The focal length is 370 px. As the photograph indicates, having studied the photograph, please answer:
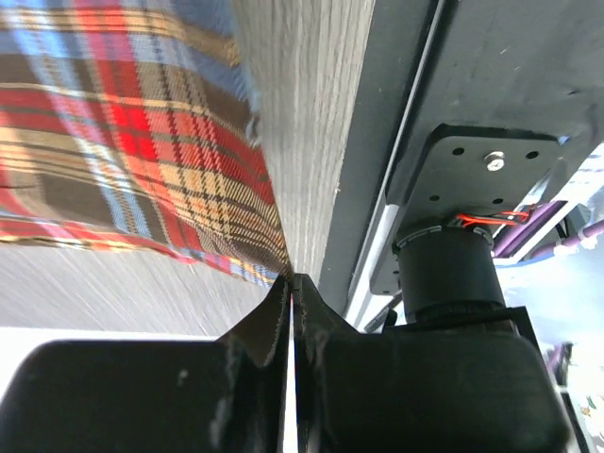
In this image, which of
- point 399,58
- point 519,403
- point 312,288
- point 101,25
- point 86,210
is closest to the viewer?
point 519,403

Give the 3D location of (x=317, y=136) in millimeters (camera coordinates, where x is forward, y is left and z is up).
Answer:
(201, -8, 50)

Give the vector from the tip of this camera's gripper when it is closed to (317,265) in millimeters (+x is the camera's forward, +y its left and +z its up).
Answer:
(178, -16, -14)

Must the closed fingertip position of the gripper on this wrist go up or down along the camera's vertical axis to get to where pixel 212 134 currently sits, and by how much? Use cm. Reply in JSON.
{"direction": "up", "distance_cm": 6.3}

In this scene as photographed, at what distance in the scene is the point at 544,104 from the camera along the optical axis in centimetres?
17.9

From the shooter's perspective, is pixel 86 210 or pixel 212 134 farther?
pixel 86 210

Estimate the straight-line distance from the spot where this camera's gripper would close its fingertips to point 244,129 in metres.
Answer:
0.076

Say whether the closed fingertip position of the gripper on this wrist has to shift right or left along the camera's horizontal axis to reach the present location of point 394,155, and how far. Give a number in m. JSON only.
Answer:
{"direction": "right", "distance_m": 0.058}

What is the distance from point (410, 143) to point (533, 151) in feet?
0.228

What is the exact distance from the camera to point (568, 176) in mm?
216

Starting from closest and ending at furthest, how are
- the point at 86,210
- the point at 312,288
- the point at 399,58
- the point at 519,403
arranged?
the point at 519,403 → the point at 312,288 → the point at 399,58 → the point at 86,210

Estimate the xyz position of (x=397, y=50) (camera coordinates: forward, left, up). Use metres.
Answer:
(0.164, -0.042, 0.080)

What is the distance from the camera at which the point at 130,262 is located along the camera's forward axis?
0.332 metres

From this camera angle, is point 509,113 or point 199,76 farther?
point 509,113

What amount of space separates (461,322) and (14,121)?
25.3 centimetres

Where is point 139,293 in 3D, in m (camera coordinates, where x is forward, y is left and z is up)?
(0.391, 0.174, -0.068)

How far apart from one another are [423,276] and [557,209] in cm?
11.1

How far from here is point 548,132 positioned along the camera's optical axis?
0.194 metres

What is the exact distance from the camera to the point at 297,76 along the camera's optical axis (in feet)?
0.559

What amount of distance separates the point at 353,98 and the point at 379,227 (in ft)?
0.402

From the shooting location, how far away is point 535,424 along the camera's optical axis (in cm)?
2.9

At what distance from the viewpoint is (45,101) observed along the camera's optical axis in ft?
0.581

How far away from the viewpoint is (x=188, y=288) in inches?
14.84

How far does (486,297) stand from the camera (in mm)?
217

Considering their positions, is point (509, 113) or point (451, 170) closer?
point (509, 113)

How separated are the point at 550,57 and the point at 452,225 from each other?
0.111 metres

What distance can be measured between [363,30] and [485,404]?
6.10 inches
